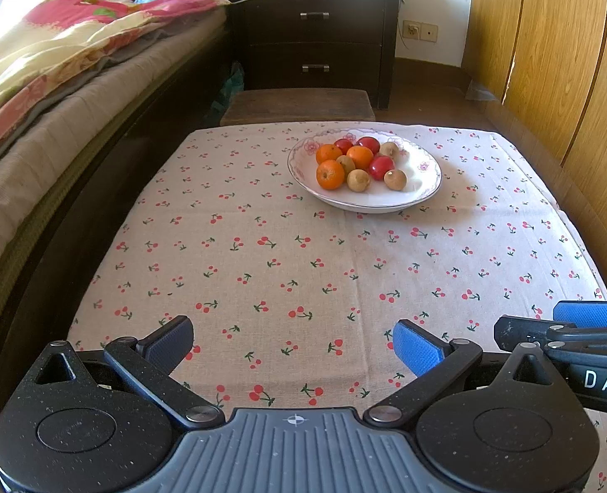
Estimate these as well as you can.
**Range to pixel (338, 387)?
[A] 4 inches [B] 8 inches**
B

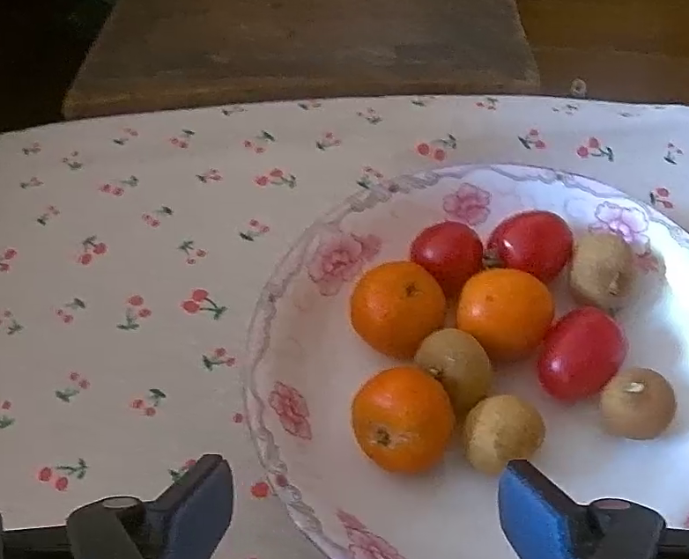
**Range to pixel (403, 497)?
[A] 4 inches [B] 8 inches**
B

